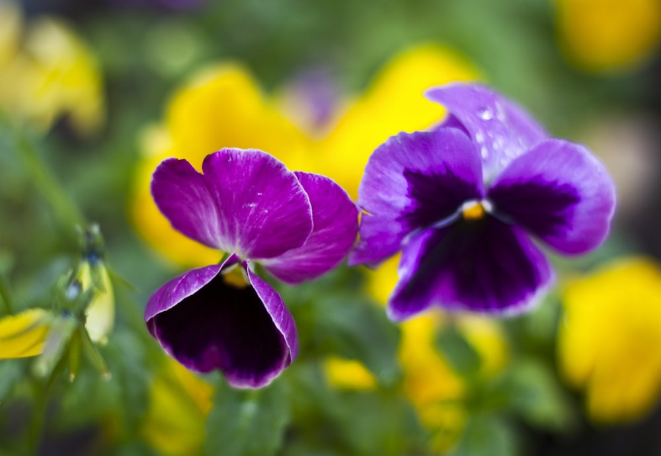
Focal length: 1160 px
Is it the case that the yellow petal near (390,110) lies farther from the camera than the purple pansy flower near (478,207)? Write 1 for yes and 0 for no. 1
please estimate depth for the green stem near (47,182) I'd estimate 28.2 centimetres.
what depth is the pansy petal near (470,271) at About 24.4 centimetres.
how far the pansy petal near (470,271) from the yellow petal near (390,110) Just about 8.8 centimetres.
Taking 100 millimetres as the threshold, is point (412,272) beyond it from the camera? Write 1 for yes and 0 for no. 1
